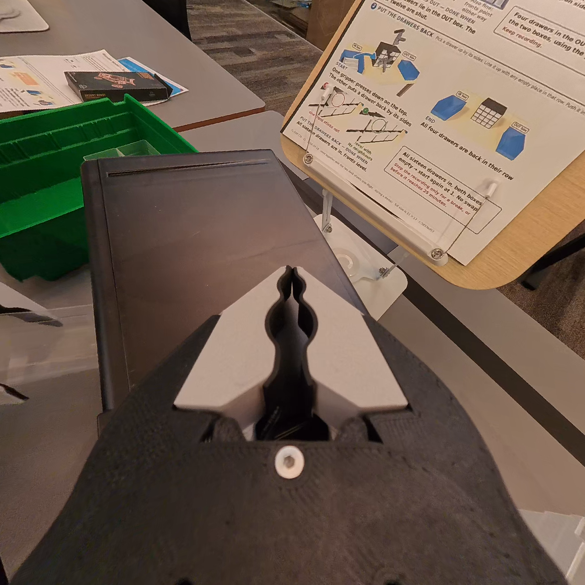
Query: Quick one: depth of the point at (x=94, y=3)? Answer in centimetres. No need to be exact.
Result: 81 centimetres.
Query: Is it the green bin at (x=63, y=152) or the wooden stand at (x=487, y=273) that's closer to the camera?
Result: The wooden stand.
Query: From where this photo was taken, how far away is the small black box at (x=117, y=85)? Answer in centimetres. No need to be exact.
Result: 55 centimetres.
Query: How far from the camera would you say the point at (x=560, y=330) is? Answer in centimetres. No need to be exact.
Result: 139 centimetres.
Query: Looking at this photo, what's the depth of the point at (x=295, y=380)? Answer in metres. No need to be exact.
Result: 0.13 metres.
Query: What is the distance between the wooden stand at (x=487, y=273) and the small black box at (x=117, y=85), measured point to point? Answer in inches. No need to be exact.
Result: 31 inches.
